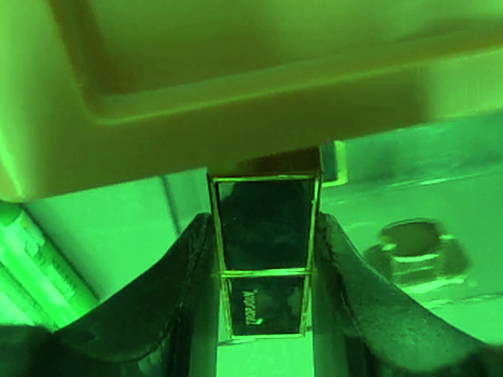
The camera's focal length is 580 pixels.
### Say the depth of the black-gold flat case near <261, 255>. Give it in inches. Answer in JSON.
{"estimate_in": 5.4}

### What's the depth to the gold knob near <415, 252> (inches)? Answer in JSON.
{"estimate_in": 8.2}

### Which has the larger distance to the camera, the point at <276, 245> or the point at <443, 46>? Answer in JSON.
{"estimate": "point at <276, 245>"}

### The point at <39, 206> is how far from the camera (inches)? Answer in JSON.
{"estimate_in": 9.5}

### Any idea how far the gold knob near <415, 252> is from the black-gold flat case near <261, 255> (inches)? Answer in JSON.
{"estimate_in": 3.6}

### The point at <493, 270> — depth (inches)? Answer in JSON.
{"estimate_in": 8.0}

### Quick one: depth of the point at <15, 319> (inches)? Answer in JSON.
{"estimate_in": 9.9}

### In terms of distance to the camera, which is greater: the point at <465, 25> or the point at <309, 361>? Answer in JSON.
{"estimate": "point at <309, 361>"}

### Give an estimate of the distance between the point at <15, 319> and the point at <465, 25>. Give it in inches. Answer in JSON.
{"estimate_in": 9.4}

